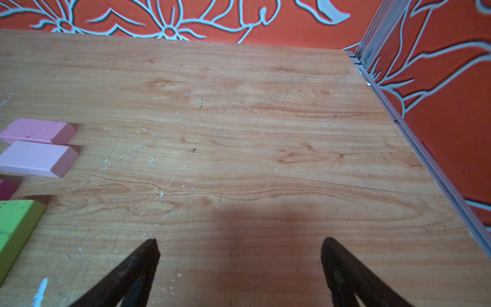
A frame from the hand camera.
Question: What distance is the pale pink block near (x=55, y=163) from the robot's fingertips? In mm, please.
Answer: 212

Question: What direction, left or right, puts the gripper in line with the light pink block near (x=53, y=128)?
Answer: left

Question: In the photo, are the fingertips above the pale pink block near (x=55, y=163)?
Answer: no

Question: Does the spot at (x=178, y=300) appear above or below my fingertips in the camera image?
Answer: below

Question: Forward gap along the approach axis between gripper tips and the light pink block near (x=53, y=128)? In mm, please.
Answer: 128

